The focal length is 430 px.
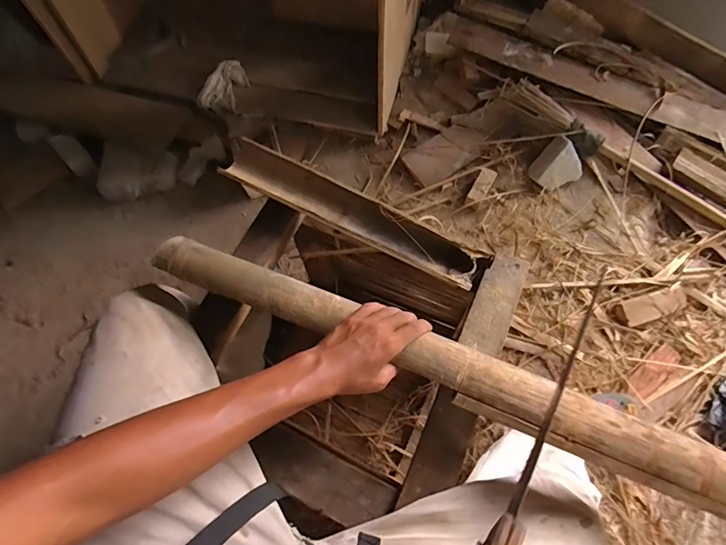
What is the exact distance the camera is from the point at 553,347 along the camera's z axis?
3.325ft

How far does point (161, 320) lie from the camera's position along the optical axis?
1.872 ft

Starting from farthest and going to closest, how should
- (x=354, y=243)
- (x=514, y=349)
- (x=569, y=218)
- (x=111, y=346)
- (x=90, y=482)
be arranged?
(x=569, y=218), (x=514, y=349), (x=354, y=243), (x=111, y=346), (x=90, y=482)

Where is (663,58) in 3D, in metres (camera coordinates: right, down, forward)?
(0.885, -0.629, 1.274)

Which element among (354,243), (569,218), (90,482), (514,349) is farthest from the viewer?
(569,218)

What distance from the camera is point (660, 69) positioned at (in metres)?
1.263

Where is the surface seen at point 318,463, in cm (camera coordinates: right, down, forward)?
(-5.5, 23.5, 53.2)

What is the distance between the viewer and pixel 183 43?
1419mm

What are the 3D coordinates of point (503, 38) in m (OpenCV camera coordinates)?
(0.425, -0.706, 1.309)

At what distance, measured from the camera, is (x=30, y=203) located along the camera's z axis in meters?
1.178

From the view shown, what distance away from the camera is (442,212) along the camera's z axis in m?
1.200

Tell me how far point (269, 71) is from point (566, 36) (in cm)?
92.5

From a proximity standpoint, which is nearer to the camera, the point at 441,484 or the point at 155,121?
the point at 441,484

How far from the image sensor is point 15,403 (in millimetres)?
993

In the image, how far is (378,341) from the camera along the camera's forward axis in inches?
18.95

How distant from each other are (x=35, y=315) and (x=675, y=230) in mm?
1724

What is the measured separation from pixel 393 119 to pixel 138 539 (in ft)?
3.942

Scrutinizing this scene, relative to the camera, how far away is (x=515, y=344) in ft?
3.405

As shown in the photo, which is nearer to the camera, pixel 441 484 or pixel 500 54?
pixel 441 484

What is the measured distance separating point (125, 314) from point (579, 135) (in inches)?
46.09

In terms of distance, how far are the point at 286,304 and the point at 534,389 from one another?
1.014 feet

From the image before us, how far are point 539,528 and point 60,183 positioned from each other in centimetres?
133.8

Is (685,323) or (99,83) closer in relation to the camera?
(685,323)
